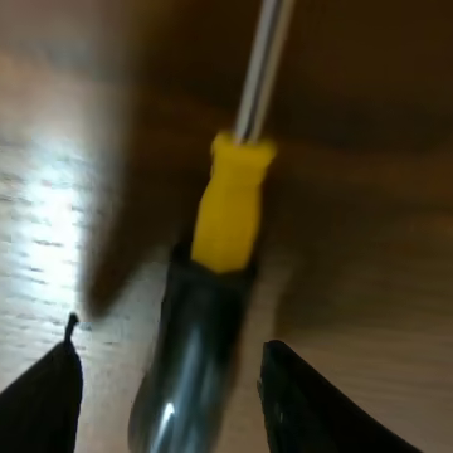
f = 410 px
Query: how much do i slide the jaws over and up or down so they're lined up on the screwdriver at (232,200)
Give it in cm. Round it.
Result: The move is 1 centimetre to the right and 4 centimetres up.
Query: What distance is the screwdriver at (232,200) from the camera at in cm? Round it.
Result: It's 7 centimetres away.
